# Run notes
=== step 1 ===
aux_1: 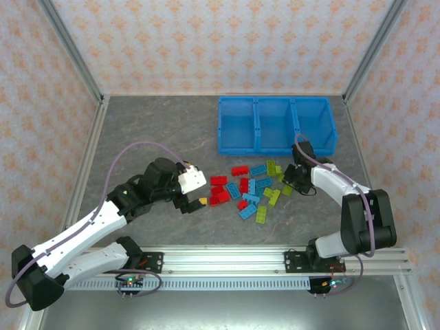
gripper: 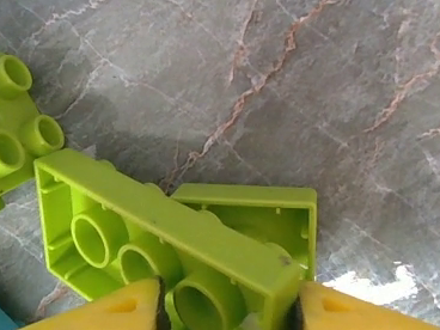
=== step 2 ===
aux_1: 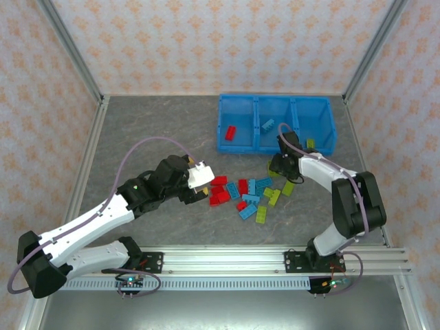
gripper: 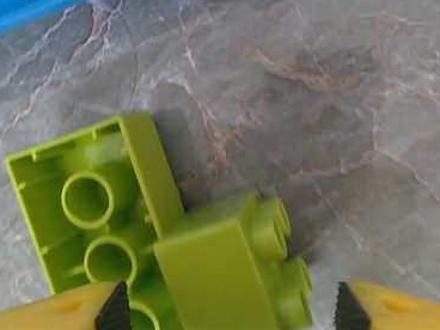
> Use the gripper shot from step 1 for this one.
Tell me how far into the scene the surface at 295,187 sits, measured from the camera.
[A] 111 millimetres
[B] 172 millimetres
A
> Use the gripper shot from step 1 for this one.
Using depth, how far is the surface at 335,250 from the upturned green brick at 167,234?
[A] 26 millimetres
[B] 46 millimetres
B
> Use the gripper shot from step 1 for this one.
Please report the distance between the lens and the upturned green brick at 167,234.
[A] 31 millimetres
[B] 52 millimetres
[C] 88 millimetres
C
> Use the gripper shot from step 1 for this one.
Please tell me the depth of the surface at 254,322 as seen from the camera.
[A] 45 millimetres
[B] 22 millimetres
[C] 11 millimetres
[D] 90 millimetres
D
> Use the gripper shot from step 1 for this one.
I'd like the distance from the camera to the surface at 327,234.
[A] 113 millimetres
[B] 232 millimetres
A
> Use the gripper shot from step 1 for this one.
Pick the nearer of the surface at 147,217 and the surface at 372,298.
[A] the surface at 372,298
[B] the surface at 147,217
B
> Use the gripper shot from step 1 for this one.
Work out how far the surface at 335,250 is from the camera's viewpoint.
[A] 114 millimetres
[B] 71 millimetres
A
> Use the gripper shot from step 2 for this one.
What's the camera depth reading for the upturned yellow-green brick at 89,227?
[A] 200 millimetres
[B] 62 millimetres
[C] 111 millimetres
C
